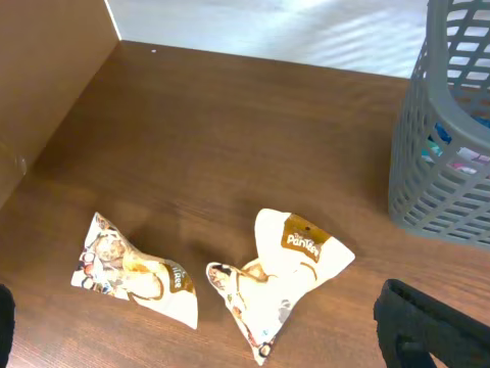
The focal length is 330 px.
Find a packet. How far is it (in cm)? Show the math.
Location: (131, 275)
Edge pixels: (84, 249), (193, 287)
Size in the image = √((193 - 84)² + (287 - 249)²) = 115 px
Physical size ≈ 17.9 cm
Distance = focal length · physical size / size in the image = 330 · 17.9 / 115 = 51.4 cm
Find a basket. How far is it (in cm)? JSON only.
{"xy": [461, 182], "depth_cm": 34.5}
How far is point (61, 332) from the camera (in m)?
0.501
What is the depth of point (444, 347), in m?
0.074
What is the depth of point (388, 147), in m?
0.596
